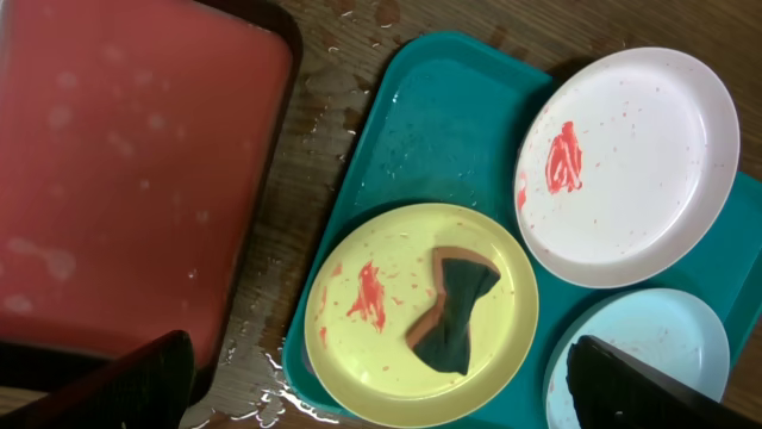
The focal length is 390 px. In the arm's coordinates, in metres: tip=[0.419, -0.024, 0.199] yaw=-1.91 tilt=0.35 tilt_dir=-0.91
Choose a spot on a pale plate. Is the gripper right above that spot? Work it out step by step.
Pale plate: at (655, 322)
Where the gripper would land: (331, 218)
Offset right in the picture ≈ 0.299 m
Offset up in the picture ≈ -0.107 m
Picture right, in the arm's axes = (cos(yaw), sin(yaw)) = (cos(-1.91), sin(-1.91)) = (-0.333, -0.943)
Picture up, in the arm's axes = (-sin(yaw), cos(yaw)) = (0.943, -0.333)
Move = offset right · picture right + offset up · picture up = 0.299 · (-0.333, -0.943) + (-0.107) · (0.943, -0.333) = (-0.200, -0.246) m
New position = tip + move = (0.419, -0.024) + (-0.200, -0.246) = (0.219, -0.270) m
Length of the move = √((-0.200)² + (-0.246)²) = 0.317 m
Lined up (within 0.02 m)? 0.317 ≥ 0.02, so no
